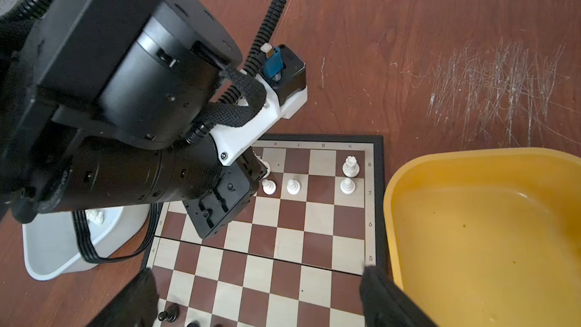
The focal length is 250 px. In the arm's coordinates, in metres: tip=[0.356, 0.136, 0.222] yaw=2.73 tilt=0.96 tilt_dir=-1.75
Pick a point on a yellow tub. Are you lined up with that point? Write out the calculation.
Yellow tub: pixel (498, 248)
Going straight down, the gripper lands at: (314, 274)
Error right in the picture ≈ 0.173 m
Error up in the picture ≈ 0.020 m
Picture right, in the arm's axes = (cos(yaw), sin(yaw)) = (cos(2.73), sin(2.73)) = (-0.916, 0.400)
Picture up, in the arm's axes = (-sin(yaw), cos(yaw)) = (-0.400, -0.916)
Move = error right · picture right + error up · picture up = 0.173 · (-0.916, 0.400) + 0.020 · (-0.400, -0.916) = (-0.166, 0.051) m
New position = tip + move = (0.356, 0.136) + (-0.166, 0.051) = (0.190, 0.187) m
Length of the move = √((-0.166)² + 0.051²) = 0.174 m
Lined up (within 0.02 m)? 0.174 ≥ 0.02, so no
